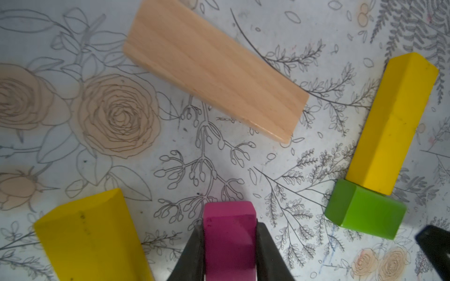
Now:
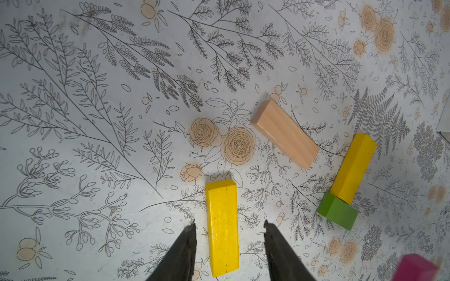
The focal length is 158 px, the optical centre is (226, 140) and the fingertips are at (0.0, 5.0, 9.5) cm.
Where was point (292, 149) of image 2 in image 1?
[239, 104]
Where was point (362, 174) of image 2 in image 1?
[410, 135]
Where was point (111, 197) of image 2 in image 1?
out of view
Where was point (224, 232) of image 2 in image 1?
out of view
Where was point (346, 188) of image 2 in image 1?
[379, 167]
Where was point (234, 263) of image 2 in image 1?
out of view
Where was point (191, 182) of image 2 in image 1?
[19, 208]
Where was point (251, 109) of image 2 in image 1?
[127, 28]
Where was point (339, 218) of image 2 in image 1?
[370, 223]
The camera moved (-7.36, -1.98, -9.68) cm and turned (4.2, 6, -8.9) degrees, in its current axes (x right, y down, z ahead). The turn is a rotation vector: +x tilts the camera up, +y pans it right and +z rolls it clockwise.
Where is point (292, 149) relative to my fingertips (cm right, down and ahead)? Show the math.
In image 1: (239, 104)
Lens distortion: small
With the camera's turn undone = (239, 104) rotated by (-4.2, -6, 8.9) degrees = (227, 117)
Disparity in x = 227 − 292 = -65 px
Pixels from centre = 227 − 226 = 1 px
Depth = (focal length × move right − pixels from centre × move ahead) / disparity = (158 × (-7.36) − 1 × (-9.68)) / (-65) = (-1162.88 − (-9.68)) / (-65) = -1153.2 / (-65) = 17.7 cm
Right of the camera = (x − centre x) × depth / focal length = (292 − 226) × 17.7 / 158 = 7.4 cm
Down from the camera = (y − centre y) × depth / focal length = (149 − 140) × 17.7 / 158 = 1.0 cm
Offset = (right, down, depth) − fingertips = (7.4, 1.0, 17.7) − (0.0, 5.0, 9.5) = (7.4, -4.0, 8.2) cm
Would the fingertips close on that exact spot? no
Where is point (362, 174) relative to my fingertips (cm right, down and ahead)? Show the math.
In image 1: (410, 135)
Lens distortion: small
With the camera's turn undone = (410, 135) rotated by (-4.2, -6, 8.9) degrees = (374, 171)
Disparity in x = 374 − 362 = 12 px
Pixels from centre = 374 − 226 = 148 px
Depth = (focal length × move right − pixels from centre × move ahead) / disparity = (158 × (-7.36) − 148 × (-9.68)) / 12 = (-1162.88 − (-1432.64)) / 12 = 269.76 / 12 = 22.5 cm
Right of the camera ≈ 19.4 cm
Down from the camera ≈ 4.5 cm
Offset = (right, down, depth) − fingertips = (19.4, 4.5, 22.5) − (0.0, 5.0, 9.5) = (19.4, -0.5, 13.0) cm
Would the fingertips close on that exact spot? no
